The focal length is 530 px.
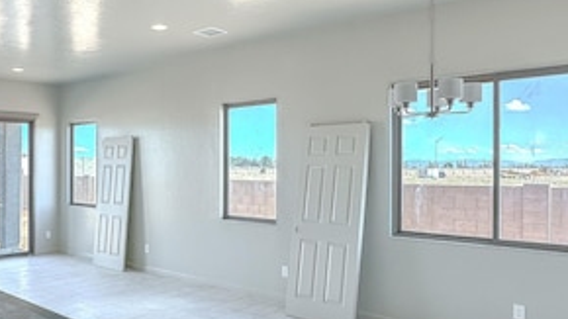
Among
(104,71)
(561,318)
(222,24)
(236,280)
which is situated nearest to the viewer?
(561,318)

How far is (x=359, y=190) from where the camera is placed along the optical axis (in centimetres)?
501

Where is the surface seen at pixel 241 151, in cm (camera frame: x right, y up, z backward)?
(-53, 9, -621)

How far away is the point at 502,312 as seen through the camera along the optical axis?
4.43m

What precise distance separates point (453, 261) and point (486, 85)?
4.79 feet

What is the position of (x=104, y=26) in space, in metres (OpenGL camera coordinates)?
(-1.73, 1.27, -4.88)

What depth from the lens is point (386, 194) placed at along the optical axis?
4.98 metres

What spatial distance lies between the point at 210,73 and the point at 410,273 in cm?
317

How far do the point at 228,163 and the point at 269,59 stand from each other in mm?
1339

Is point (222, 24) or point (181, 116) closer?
point (222, 24)

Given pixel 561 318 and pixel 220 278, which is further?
pixel 220 278

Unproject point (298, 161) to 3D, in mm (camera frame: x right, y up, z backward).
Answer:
(110, -24, -5546)

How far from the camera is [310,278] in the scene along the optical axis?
16.9ft

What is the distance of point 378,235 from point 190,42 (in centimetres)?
284

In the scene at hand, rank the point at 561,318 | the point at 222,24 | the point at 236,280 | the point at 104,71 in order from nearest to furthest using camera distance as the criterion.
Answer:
the point at 561,318 < the point at 222,24 < the point at 236,280 < the point at 104,71

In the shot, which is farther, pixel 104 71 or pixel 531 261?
pixel 104 71

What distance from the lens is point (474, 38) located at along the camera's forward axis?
4.59 m

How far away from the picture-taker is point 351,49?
17.0 ft

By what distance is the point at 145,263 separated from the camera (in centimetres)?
699

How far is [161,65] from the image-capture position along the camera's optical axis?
22.4ft

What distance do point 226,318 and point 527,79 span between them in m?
3.24

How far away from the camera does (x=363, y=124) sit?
200 inches

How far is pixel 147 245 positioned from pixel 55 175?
2409 mm
